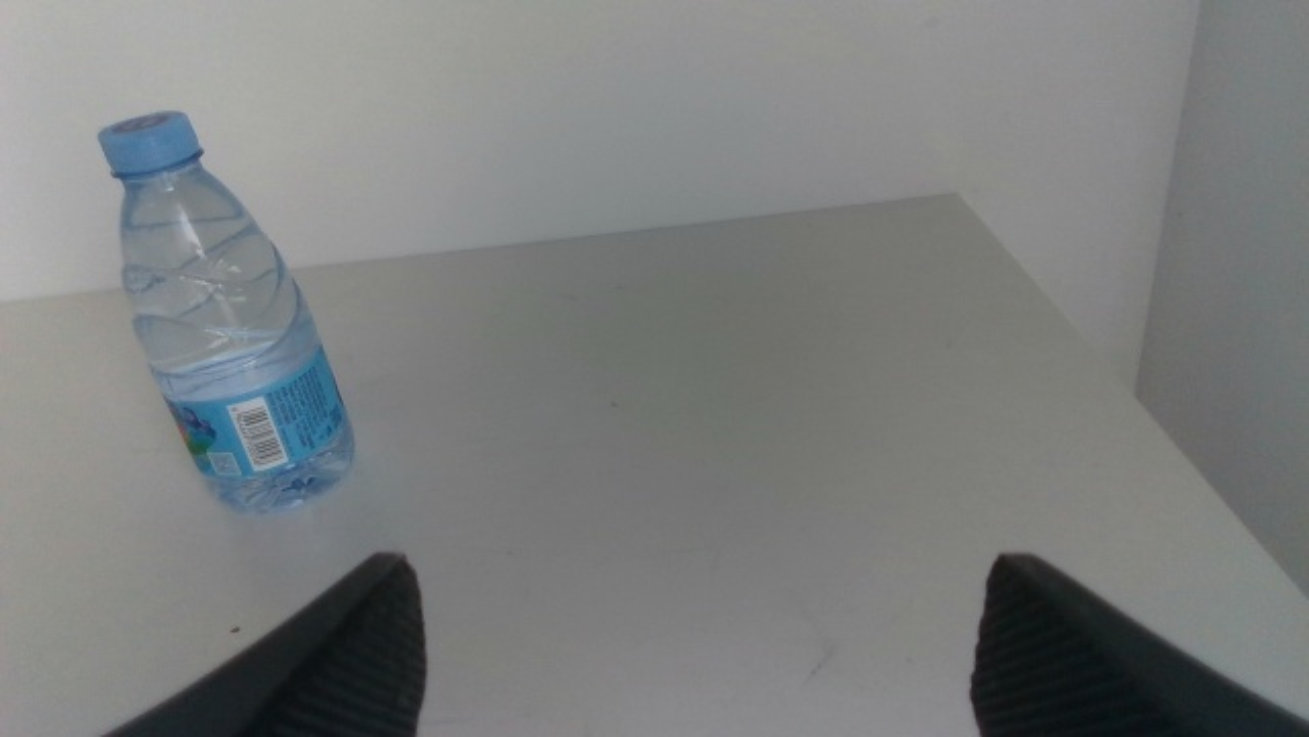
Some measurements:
Prompt: If the blue cap seen at x=152, y=142 and the bottle seen at x=226, y=320 were each packed in a box cut exactly to size, which box would the blue cap seen at x=152, y=142 go into, the smaller box or the bigger box?
A. the bigger box
B. the smaller box
Response: B. the smaller box

Prompt: Would someone be mistaken to describe the blue cap seen at x=152, y=142 as smaller than the bottle seen at x=226, y=320?
A. no
B. yes
Response: A. no

